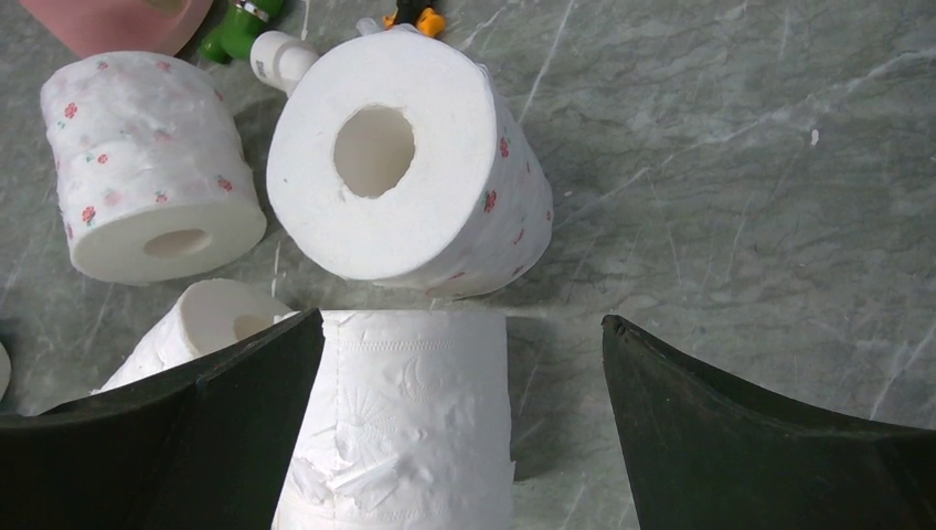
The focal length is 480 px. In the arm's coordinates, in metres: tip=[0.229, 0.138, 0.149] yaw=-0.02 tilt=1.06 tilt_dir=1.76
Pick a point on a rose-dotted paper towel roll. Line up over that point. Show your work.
Rose-dotted paper towel roll: at (163, 218)
Where the gripper would land: (555, 329)
Error right in the image ≈ -0.212 m
Error up in the image ≈ 0.065 m
Image right, in the arm's axes = (cos(yaw), sin(yaw)) = (cos(-0.02), sin(-0.02)) = (1.000, -0.020)
Image up, in the arm's axes = (-sin(yaw), cos(yaw)) = (0.020, 1.000)
Move = error right × image right + error up × image up = -0.212 × (1.000, -0.020) + 0.065 × (0.020, 1.000) = (-0.211, 0.069) m
Goal = tip + move = (0.229, 0.138) + (-0.211, 0.069) = (0.018, 0.207) m
Length of the move = √((-0.211)² + 0.069²) = 0.222 m
Lined up before the move (within 0.02 m)? 0.222 ≥ 0.02, so no
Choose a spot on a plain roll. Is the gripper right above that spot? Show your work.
Plain roll: at (401, 464)
Where the gripper would land: (555, 329)
Error right in the image ≈ -0.042 m
Error up in the image ≈ -0.055 m
Image right, in the arm's axes = (cos(yaw), sin(yaw)) = (cos(-0.02), sin(-0.02)) = (1.000, -0.020)
Image up, in the arm's axes = (-sin(yaw), cos(yaw)) = (0.020, 1.000)
Move = error right × image right + error up × image up = -0.042 × (1.000, -0.020) + (-0.055) × (0.020, 1.000) = (-0.043, -0.054) m
Goal = tip + move = (0.229, 0.138) + (-0.043, -0.054) = (0.186, 0.084) m
Length of the move = √((-0.043)² + (-0.054)²) = 0.069 m
Lined up (within 0.02 m)? 0.069 ≥ 0.02, so no
